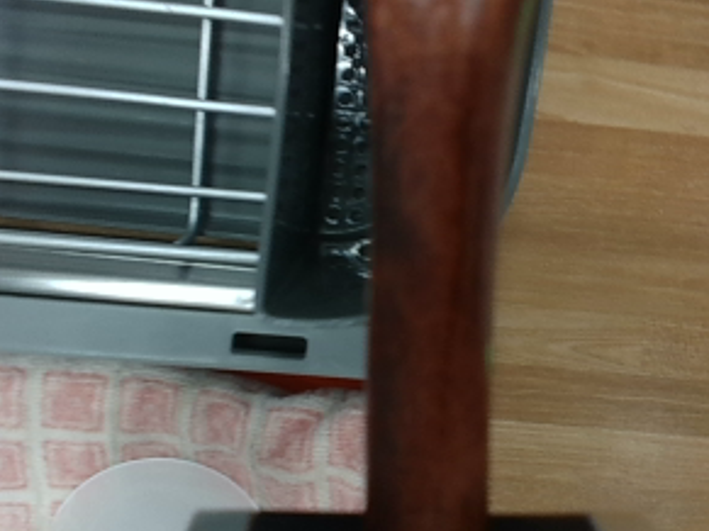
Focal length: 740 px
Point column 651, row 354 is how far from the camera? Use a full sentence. The camera is separated from point column 651, row 354 by 0.335 metres.
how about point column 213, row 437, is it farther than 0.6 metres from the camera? no
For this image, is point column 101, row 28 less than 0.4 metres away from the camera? yes
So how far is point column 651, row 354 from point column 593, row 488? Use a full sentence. The direct distance between point column 651, row 354 and point column 593, row 488 works out to 0.068 metres.
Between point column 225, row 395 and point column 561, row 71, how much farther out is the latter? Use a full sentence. Point column 561, row 71 is farther from the camera than point column 225, row 395 by 0.094 metres.
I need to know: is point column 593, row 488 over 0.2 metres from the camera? yes
